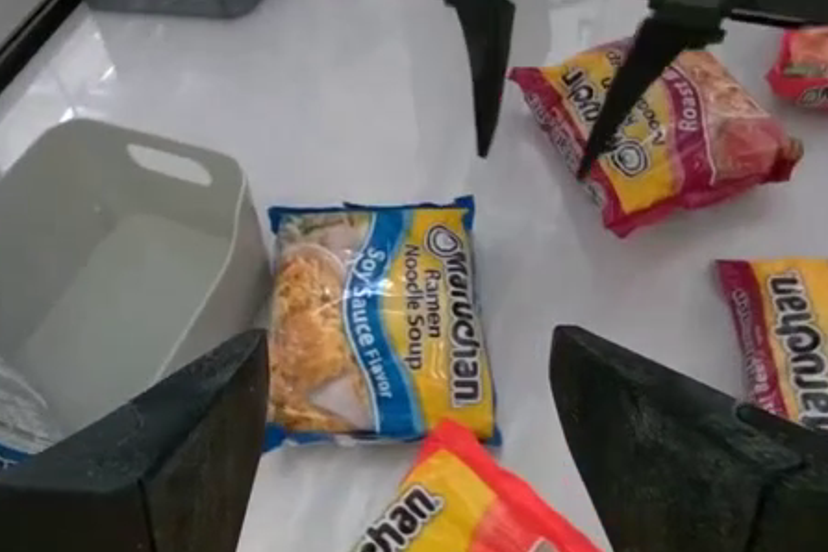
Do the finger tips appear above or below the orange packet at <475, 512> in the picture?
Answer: above
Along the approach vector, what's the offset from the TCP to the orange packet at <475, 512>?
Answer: 96 mm
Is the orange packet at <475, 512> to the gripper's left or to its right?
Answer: right
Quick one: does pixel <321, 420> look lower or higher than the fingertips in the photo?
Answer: lower
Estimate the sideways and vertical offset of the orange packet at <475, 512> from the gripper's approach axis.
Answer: right by 37 mm, then down by 125 mm
